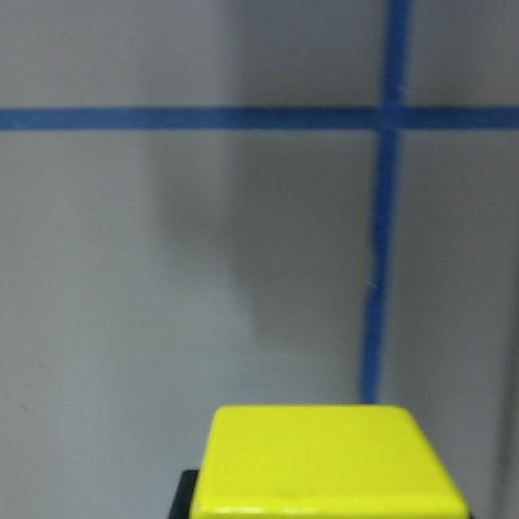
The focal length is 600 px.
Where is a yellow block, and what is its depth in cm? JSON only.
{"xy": [329, 514], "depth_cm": 10.4}
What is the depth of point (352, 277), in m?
0.28
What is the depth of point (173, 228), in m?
0.28
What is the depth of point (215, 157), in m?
0.27
